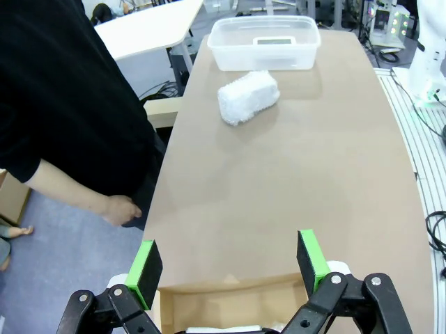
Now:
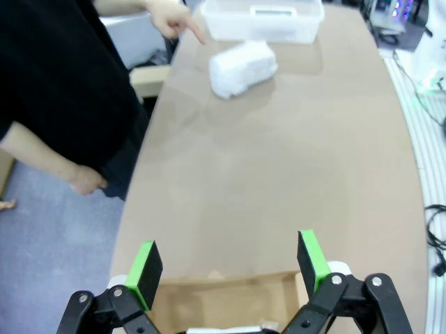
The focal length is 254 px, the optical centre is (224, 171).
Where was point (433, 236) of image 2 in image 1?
[439, 242]
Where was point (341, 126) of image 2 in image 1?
[341, 144]
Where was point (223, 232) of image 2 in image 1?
[235, 245]
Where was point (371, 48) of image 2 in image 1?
[368, 69]
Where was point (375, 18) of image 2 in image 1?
[374, 37]
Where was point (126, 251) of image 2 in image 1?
hidden
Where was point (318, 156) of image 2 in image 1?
[321, 172]
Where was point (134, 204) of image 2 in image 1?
[152, 226]
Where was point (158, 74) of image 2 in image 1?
[171, 105]
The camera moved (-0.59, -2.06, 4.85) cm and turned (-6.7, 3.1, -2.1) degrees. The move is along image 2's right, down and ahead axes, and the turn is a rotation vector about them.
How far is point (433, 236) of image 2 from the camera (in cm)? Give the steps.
Match in image 1: (439, 242)
Lens distortion: too large to triangulate
Depth ≈ 46.1 cm
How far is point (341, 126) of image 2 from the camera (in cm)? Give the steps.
Match in image 1: (341, 144)
Lens distortion: too large to triangulate
Depth ≈ 49.4 cm
